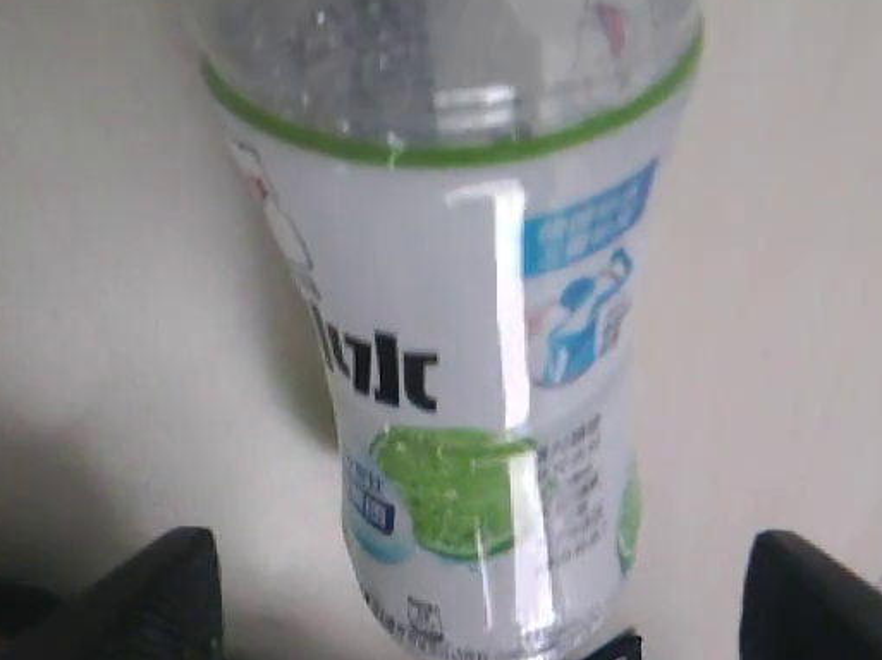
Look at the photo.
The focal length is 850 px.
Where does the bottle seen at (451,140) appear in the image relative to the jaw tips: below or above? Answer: above
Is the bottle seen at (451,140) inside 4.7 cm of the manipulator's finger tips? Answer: no
